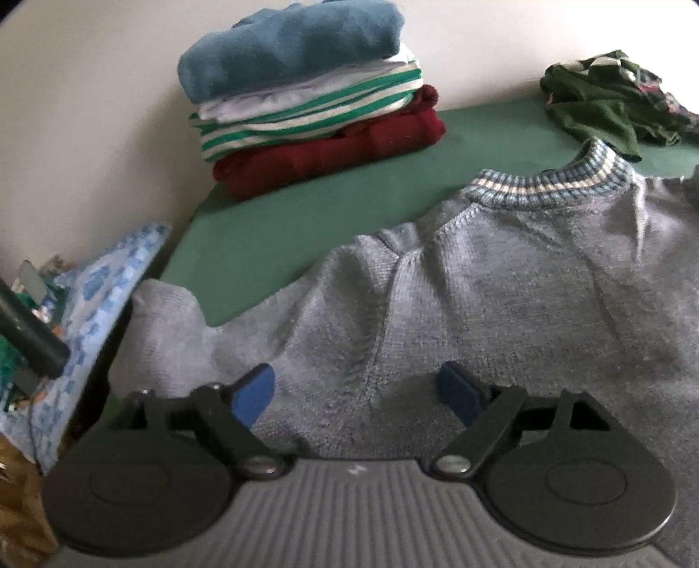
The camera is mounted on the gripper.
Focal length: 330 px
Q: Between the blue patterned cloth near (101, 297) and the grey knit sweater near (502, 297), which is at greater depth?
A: the blue patterned cloth
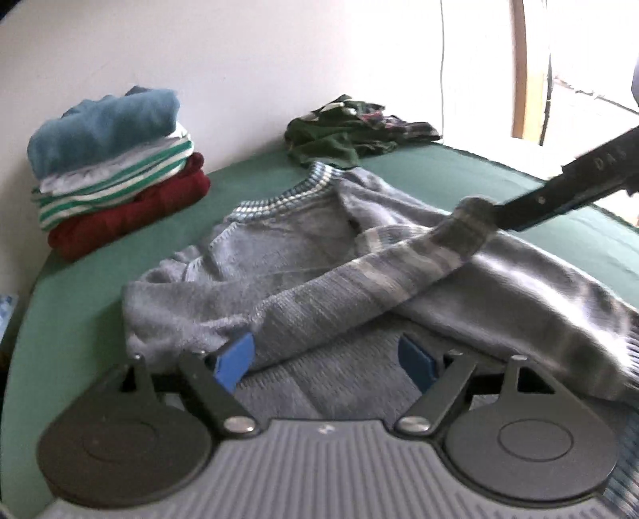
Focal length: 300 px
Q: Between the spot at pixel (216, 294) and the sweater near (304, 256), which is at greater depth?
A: the sweater near (304, 256)
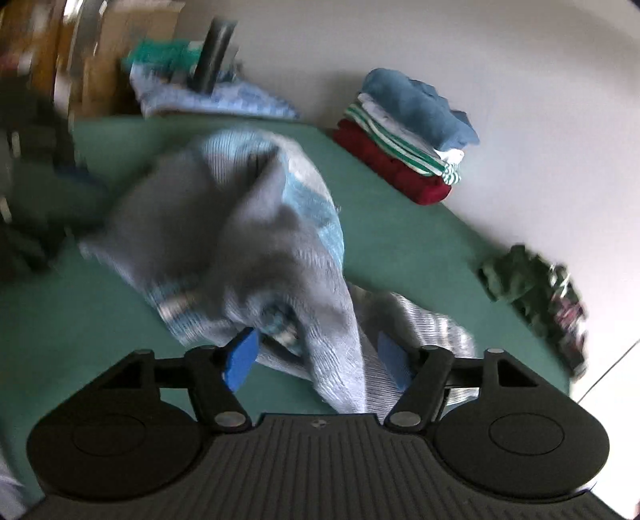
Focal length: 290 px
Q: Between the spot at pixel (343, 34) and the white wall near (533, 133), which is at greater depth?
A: the spot at pixel (343, 34)
